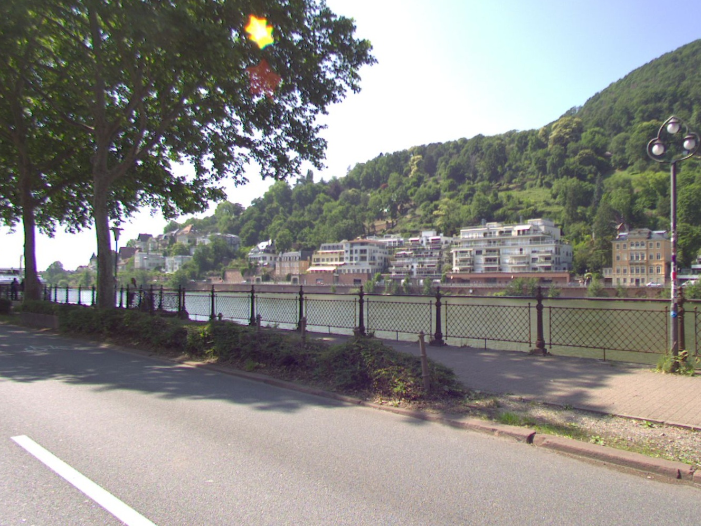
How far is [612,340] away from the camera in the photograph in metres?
8.86

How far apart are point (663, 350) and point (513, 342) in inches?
115

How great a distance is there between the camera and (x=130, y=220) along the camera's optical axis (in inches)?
1688

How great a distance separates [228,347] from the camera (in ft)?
33.1

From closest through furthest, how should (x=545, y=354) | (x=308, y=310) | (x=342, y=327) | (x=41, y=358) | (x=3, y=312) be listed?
(x=545, y=354)
(x=41, y=358)
(x=342, y=327)
(x=308, y=310)
(x=3, y=312)

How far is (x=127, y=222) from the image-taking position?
42.8m

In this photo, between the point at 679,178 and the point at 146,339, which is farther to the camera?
the point at 146,339

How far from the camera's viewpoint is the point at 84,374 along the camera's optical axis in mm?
9151

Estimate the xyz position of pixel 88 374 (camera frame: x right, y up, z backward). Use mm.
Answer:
(-4290, -1797, -9170)

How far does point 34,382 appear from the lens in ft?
27.3

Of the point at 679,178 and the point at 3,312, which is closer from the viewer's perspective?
the point at 679,178

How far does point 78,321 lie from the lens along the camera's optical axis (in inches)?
631

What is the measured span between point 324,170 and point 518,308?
1440 centimetres

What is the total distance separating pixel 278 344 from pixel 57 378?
136 inches

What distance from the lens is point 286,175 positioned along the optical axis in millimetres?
24060

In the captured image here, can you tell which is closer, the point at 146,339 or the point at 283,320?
the point at 146,339

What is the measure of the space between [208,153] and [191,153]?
145cm

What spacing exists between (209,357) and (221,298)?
8.21 metres

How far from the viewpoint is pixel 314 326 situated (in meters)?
14.8

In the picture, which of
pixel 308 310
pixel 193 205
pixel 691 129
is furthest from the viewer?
pixel 193 205

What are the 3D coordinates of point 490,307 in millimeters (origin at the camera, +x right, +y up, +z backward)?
(2932, -898, -10733)

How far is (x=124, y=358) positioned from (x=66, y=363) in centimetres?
113

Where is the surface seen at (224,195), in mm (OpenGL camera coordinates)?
(-6996, 3672, -30499)
